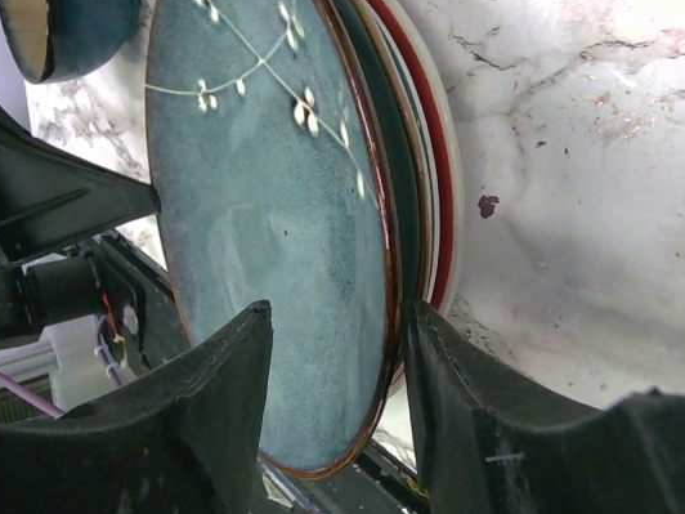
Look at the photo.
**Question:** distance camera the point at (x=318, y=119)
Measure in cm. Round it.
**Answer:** Approx. 18 cm

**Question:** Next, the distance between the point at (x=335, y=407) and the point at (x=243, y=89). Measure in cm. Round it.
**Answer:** Approx. 13 cm

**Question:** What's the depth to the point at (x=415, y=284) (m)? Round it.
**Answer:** Approx. 0.15 m

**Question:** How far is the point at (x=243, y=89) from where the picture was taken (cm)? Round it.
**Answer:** Approx. 21 cm

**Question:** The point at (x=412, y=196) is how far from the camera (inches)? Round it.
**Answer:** Approx. 6 in

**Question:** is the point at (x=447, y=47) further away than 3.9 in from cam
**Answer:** Yes

